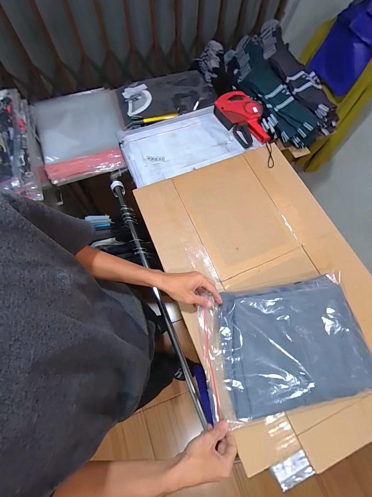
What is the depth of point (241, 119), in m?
0.776
